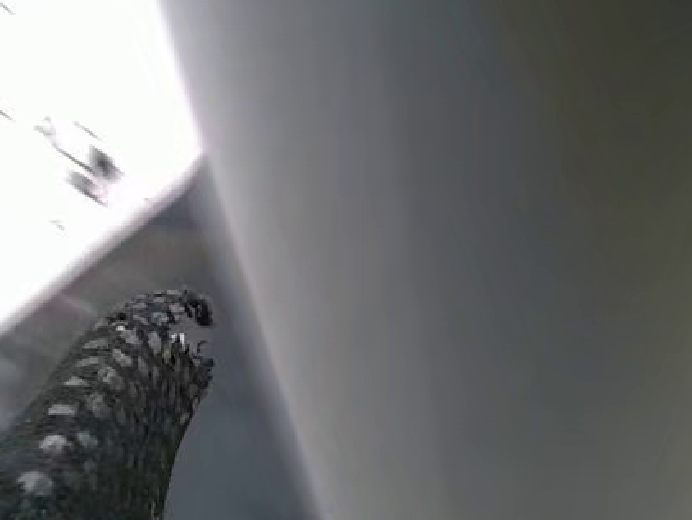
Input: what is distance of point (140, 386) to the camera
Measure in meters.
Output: approximately 0.077 m
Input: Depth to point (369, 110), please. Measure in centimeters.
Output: approximately 4.5 cm
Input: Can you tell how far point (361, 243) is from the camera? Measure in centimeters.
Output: approximately 5.0 cm
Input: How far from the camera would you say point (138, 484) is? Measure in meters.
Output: approximately 0.069 m
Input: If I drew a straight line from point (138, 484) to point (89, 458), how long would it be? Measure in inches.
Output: approximately 0.3 in
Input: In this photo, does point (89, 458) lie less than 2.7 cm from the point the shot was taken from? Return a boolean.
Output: false
